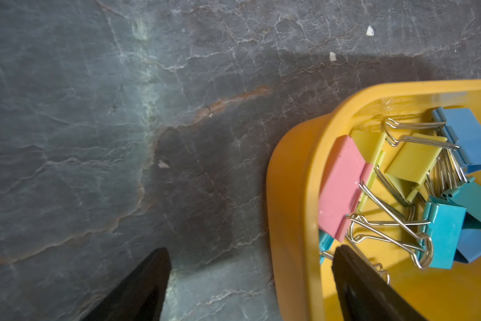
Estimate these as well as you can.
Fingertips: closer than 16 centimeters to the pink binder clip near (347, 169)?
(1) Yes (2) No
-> (1) Yes
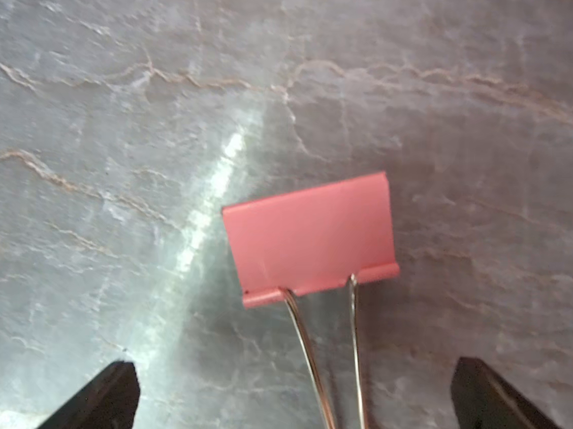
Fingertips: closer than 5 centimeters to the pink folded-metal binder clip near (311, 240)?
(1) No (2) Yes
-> (2) Yes
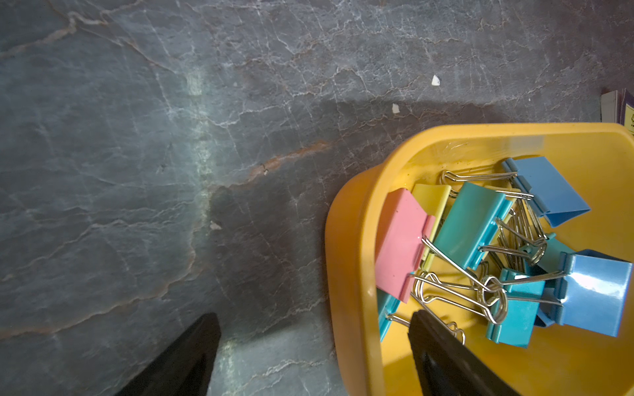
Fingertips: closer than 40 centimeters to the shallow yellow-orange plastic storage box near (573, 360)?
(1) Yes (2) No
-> (1) Yes
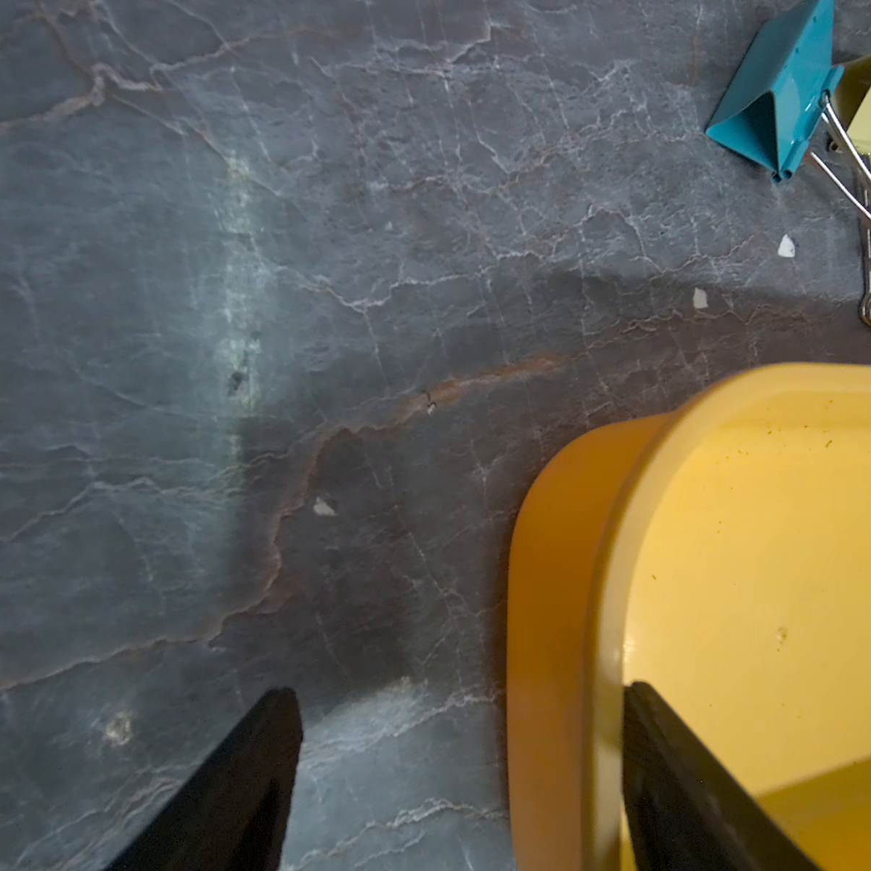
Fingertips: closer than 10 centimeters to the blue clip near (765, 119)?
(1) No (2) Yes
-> (1) No
